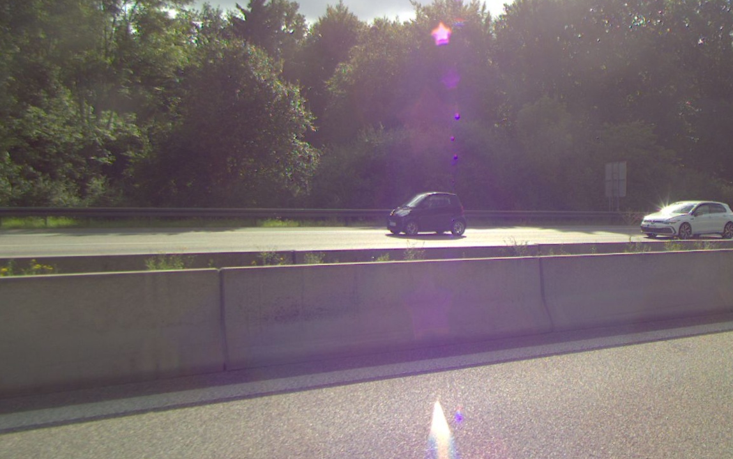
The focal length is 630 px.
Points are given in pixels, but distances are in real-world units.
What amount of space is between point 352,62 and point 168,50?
17150 millimetres

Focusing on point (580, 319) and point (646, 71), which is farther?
point (646, 71)

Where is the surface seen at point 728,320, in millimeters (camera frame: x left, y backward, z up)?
(-4408, -7234, -1085)

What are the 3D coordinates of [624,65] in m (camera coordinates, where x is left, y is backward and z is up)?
(-23.86, -55.12, 14.56)

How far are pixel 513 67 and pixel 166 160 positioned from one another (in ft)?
98.2

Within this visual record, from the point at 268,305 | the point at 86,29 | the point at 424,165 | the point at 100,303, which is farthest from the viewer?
the point at 424,165

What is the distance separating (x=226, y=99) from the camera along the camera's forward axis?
1229 inches

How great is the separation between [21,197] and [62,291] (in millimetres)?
25888

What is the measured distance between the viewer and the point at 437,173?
3666cm

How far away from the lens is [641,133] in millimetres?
41308

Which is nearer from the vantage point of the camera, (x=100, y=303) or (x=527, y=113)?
(x=100, y=303)

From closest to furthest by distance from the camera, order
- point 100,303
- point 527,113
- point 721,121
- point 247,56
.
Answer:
point 100,303, point 247,56, point 527,113, point 721,121

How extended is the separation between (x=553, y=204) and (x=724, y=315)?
31.5 meters

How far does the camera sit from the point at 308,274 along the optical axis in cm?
602

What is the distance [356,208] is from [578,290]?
21.5 meters

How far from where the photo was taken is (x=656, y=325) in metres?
6.96

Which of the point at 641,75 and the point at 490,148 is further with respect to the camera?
the point at 641,75

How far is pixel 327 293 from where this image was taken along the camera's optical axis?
20.0ft

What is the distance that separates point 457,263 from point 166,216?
21.9 metres

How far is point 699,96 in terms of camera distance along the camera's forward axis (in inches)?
2257

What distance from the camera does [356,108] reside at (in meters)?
52.6

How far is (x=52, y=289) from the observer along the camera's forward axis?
206 inches

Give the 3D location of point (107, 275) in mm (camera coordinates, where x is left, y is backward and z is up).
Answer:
(2043, -5392, -342)
